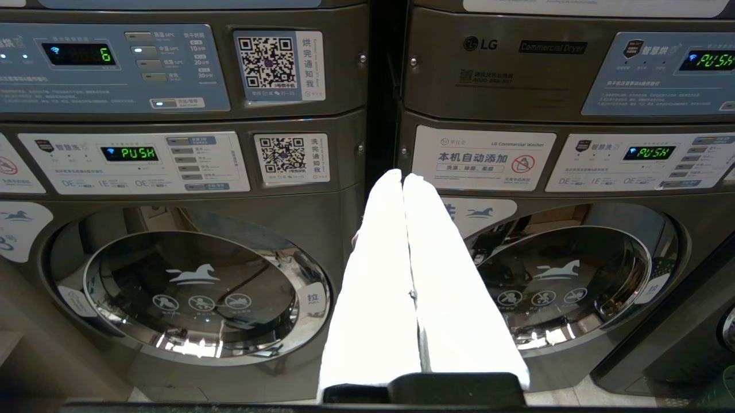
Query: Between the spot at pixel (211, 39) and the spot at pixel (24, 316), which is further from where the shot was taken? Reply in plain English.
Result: My answer is the spot at pixel (24, 316).
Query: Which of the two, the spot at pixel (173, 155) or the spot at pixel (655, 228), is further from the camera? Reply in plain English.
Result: That's the spot at pixel (655, 228).
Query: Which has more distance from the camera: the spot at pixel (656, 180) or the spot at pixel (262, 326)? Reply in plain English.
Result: The spot at pixel (262, 326) sits farther back.
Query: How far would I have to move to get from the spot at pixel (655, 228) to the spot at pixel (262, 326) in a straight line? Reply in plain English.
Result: Somewhere around 81.4 centimetres.
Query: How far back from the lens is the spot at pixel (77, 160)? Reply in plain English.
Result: Its depth is about 51.1 centimetres.
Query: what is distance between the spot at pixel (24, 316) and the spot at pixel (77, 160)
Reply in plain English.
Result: Roughly 52.2 centimetres.
